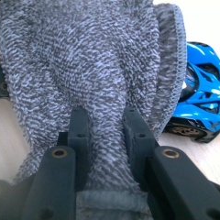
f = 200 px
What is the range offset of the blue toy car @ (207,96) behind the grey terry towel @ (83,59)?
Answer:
1.8in
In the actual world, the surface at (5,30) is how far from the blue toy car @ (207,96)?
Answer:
5.0in
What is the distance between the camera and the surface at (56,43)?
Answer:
3.7in
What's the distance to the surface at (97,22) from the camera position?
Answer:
3.9in
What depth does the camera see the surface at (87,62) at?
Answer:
3.7in
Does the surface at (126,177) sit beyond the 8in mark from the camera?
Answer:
no
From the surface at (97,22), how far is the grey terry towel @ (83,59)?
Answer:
0.8in
